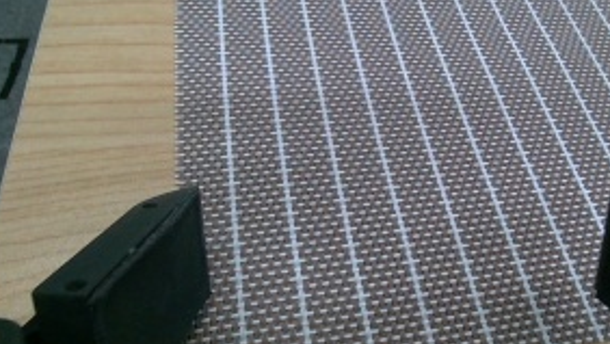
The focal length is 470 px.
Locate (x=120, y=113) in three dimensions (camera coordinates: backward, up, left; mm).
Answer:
(-128, 15, 47)

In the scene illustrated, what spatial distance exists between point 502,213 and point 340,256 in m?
0.04

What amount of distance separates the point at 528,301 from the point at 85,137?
0.374 ft

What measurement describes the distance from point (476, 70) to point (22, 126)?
12.3cm

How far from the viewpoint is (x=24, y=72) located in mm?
961

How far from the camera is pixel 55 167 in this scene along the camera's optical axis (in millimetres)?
119

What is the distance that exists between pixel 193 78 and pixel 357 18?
0.177 ft

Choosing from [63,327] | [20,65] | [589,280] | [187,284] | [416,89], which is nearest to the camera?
[63,327]

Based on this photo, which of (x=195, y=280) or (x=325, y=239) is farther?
(x=325, y=239)

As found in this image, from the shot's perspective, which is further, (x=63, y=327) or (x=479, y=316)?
(x=479, y=316)

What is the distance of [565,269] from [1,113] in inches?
39.86

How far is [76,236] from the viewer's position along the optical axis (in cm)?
11.0

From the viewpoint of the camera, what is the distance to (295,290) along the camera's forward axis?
4.04 inches

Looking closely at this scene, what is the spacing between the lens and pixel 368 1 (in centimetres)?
15.2

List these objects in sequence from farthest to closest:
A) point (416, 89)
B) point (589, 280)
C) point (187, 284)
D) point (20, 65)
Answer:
point (20, 65) → point (416, 89) → point (589, 280) → point (187, 284)

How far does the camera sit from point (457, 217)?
0.11m

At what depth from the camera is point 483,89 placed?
0.13 metres

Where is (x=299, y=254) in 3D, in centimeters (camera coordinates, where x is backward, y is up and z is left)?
(-10.7, -1.9, 0.1)

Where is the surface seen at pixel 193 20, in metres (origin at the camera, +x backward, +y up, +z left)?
(-0.145, 0.045, 0.032)

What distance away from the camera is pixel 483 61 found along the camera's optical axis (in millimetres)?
139

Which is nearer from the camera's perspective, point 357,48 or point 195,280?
point 195,280

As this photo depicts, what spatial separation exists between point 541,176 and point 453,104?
3.1cm

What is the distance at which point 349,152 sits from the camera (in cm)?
12.1
